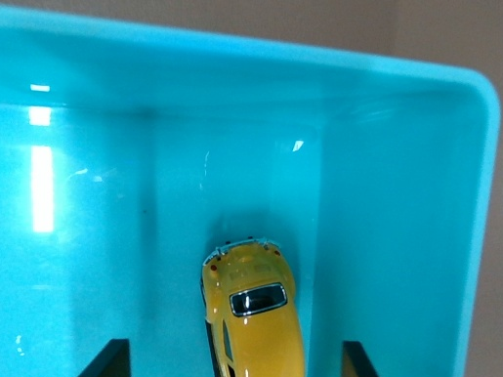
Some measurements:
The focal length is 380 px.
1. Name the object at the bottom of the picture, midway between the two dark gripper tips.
a toy car
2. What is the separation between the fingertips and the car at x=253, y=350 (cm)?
About 1.3cm from the car at x=253, y=350.
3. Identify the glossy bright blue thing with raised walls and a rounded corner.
a plastic bin
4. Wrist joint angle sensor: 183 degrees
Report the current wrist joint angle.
183 degrees
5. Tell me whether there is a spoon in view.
no
